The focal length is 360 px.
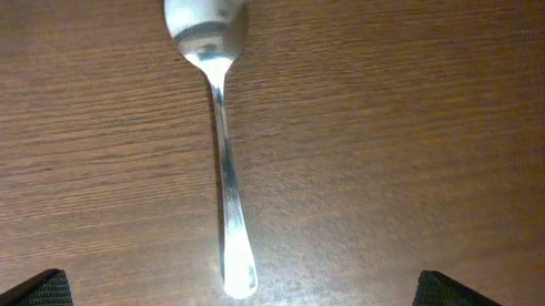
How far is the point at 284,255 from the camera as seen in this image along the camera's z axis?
8.44 inches

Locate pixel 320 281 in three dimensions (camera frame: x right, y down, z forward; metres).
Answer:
(0.028, 0.078, 0.221)

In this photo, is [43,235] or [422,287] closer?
[422,287]

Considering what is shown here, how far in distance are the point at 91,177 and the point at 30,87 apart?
0.182 feet

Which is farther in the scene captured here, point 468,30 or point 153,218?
point 468,30

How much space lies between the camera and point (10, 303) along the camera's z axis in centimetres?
6.8

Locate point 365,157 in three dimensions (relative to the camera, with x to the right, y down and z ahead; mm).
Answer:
(54, 3, 218)

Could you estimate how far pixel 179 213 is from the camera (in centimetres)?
19.7

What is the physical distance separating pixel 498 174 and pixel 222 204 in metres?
0.17

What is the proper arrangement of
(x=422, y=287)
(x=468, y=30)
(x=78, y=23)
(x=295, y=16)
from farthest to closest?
(x=468, y=30) → (x=295, y=16) → (x=78, y=23) → (x=422, y=287)

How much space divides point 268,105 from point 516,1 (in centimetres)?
16.2

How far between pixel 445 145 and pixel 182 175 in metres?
0.16

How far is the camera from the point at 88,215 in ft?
0.61

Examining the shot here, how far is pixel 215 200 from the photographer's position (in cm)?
20.1

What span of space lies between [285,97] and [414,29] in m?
0.09

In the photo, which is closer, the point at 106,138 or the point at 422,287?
the point at 422,287

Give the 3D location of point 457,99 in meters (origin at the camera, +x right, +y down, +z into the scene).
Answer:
(0.110, -0.032, 0.226)

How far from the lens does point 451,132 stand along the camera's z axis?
22.8cm

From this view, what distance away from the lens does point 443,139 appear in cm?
22.8

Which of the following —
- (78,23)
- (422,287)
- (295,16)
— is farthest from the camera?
(295,16)

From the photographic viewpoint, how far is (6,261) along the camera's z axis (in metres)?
0.18

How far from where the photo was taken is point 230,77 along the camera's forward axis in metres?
0.19

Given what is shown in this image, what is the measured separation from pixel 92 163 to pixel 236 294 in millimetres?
111
